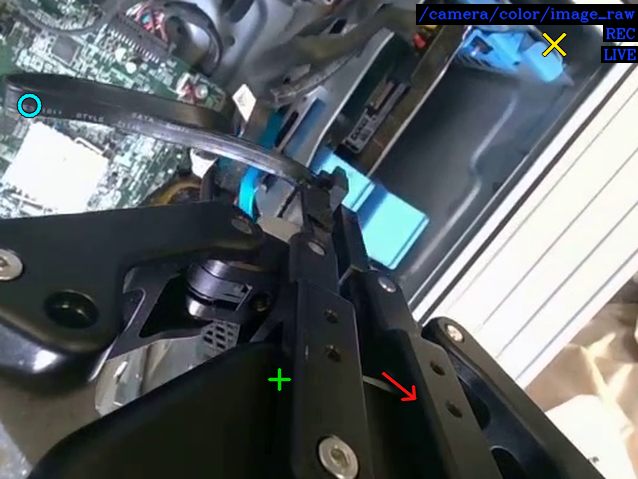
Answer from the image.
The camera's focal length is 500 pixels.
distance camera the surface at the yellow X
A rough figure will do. 7 inches, roughly.
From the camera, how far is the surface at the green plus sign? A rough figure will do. 3 inches, roughly.
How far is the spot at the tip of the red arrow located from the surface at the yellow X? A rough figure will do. The distance is about 6 inches.
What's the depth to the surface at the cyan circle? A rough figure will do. It's 5 inches away.
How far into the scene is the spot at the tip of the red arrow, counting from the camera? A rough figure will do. Approximately 3 inches.
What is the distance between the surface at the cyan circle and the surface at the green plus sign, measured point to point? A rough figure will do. About 4 inches, straight-line.
